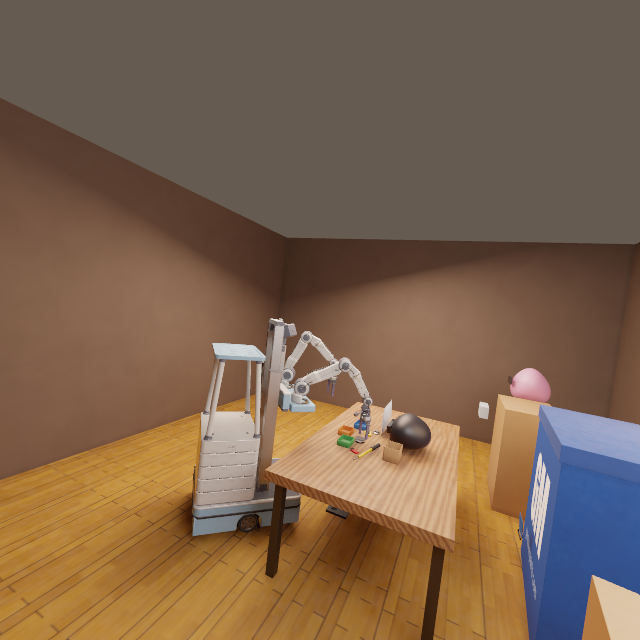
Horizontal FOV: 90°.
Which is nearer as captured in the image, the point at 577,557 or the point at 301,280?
the point at 577,557

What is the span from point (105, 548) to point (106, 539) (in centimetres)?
7.5

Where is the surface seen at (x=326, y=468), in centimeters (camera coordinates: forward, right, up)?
(181.5, 3.7, -84.2)

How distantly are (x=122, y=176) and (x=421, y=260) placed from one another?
142.27 inches

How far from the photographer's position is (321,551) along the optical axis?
198.0cm

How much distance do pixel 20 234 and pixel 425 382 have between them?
4.452 metres

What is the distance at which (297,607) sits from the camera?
1596 mm

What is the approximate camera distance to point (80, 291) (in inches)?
103.45

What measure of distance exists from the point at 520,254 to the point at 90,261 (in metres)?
4.641

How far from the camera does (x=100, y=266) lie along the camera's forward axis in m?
2.746

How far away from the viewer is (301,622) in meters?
1.523

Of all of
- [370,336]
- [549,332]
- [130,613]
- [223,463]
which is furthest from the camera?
[370,336]

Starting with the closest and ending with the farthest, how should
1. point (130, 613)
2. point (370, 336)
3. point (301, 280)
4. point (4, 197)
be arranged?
point (130, 613)
point (4, 197)
point (370, 336)
point (301, 280)

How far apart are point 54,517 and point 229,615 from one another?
1337 mm

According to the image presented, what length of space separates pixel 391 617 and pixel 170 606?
3.541 ft

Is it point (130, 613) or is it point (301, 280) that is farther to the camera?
point (301, 280)

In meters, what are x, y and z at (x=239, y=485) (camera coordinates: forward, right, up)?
(2.015, -0.507, -1.042)

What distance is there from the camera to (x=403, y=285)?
181.25 inches

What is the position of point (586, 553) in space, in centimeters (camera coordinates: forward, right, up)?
(136.5, 113.6, -99.5)

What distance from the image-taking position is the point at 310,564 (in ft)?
6.137

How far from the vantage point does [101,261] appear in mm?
2748

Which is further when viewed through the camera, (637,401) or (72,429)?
(637,401)

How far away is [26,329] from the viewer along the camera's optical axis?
2.333m
